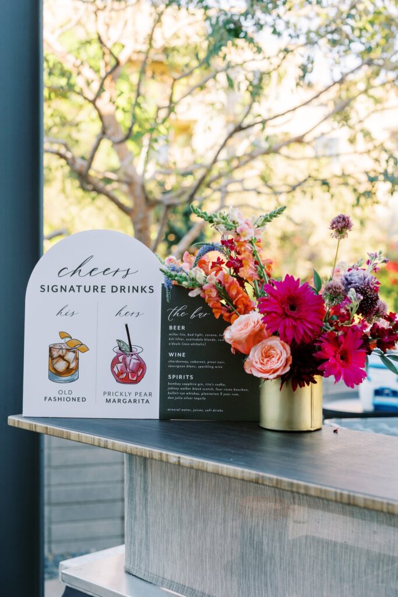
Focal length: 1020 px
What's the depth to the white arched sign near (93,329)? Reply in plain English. Estimated at 205 cm.
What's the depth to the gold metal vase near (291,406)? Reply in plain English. Estimated at 192 cm.
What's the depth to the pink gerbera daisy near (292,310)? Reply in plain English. Estimated at 184 cm.
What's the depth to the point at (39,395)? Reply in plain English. Estimated at 204 cm.
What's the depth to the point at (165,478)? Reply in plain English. Estimated at 202 cm.
